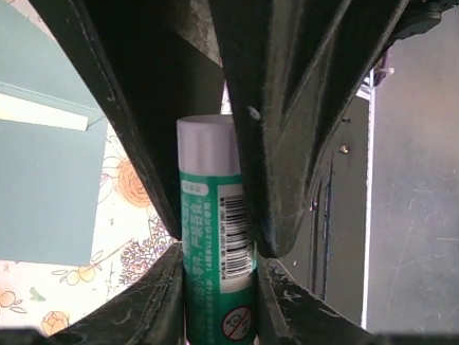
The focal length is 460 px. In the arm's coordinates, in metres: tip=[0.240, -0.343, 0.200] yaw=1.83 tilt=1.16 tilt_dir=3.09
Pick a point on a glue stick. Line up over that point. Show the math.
Glue stick: at (217, 246)
Where the gripper would land: (59, 268)
Offset right in the image ≈ -0.023 m (measured parallel to the ground, though from here the point appears right of the landing spot)
Offset up in the image ≈ 0.000 m
Image right, in the arm's axes = (cos(yaw), sin(yaw)) = (cos(1.83), sin(1.83)) = (-0.256, 0.967)
Image up, in the arm's axes = (-sin(yaw), cos(yaw)) = (-0.967, -0.256)
Move = offset right · image right + offset up · image up = -0.023 · (-0.256, 0.967) + 0.000 · (-0.967, -0.256) = (0.006, -0.022) m
Goal = tip + move = (0.240, -0.343) + (0.006, -0.022) = (0.246, -0.365) m
Distance to move = √(0.006² + (-0.022)²) = 0.023 m
Lined up before moving (within 0.02 m)? 0.023 ≥ 0.02, so no
